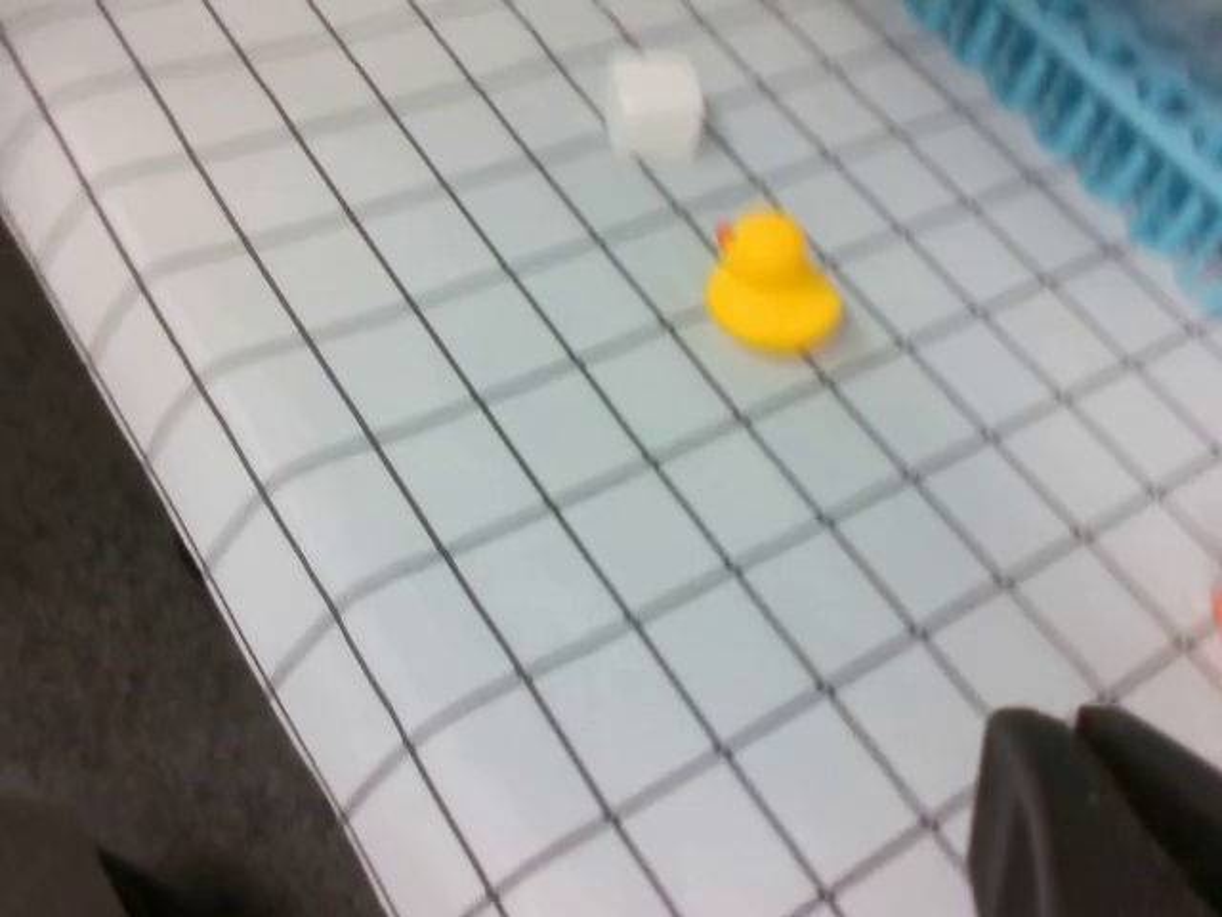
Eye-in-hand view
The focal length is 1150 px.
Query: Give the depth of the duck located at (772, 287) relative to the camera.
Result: 40.9 cm.
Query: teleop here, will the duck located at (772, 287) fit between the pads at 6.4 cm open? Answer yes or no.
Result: Yes.
